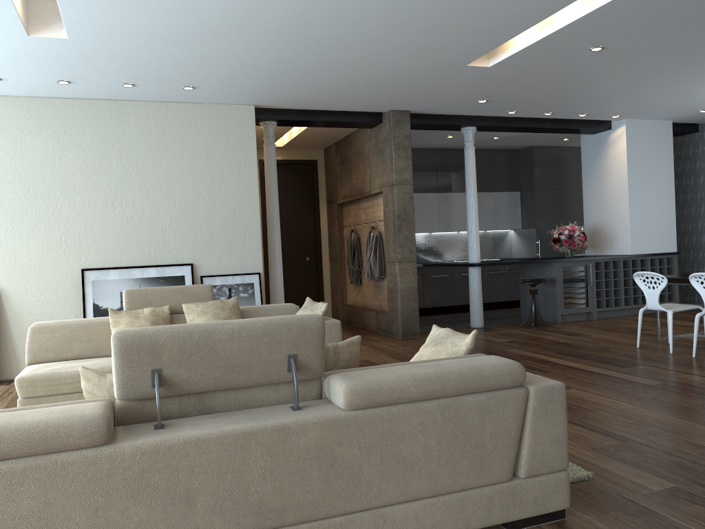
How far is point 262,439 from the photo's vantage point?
2142mm

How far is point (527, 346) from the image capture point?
705 cm

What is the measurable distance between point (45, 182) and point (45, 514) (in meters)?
5.46

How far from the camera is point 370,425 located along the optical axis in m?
2.28

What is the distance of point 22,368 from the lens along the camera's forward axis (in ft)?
21.3

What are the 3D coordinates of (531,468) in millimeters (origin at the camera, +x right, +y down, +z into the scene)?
(739, 844, 2524)

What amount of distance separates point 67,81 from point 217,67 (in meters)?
1.54

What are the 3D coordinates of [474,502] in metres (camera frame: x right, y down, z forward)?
(0.48, 0.95, 2.43)

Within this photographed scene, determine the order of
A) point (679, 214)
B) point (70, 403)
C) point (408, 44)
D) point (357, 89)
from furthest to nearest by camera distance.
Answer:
point (679, 214) → point (357, 89) → point (408, 44) → point (70, 403)

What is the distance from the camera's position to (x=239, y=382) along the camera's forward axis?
2.33m

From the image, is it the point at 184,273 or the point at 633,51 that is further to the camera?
the point at 184,273

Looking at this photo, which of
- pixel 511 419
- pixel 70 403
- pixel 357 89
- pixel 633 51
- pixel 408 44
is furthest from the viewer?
pixel 357 89

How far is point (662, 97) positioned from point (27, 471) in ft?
27.5

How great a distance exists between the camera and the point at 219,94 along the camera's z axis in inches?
267

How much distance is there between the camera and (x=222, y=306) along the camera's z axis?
554 centimetres

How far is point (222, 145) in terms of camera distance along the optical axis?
7186 millimetres

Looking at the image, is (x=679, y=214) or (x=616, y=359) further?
(x=679, y=214)

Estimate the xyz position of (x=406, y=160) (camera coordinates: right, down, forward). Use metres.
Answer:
(0.71, -1.37, 7.99)

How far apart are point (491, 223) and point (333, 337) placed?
6.96m

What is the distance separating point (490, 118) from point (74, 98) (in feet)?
17.9

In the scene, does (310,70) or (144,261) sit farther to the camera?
(144,261)

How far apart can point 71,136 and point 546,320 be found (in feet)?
22.4

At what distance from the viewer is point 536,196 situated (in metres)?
11.4
